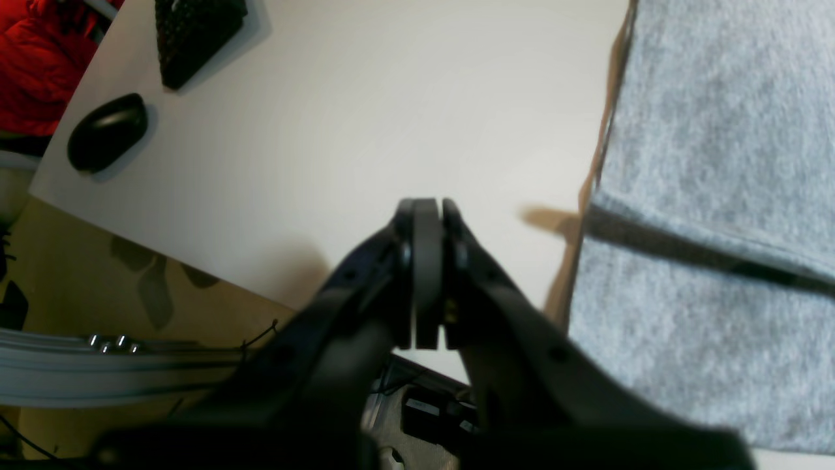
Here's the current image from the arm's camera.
Jaw opening for the black mouse in inches?

The real width of the black mouse is roughly 2.5 inches.

distance from camera to the black keyboard in inches?

The black keyboard is at a depth of 14.8 inches.

please estimate depth for the black mouse
(Unit: inches)

The black mouse has a depth from the camera of 16.1 inches.

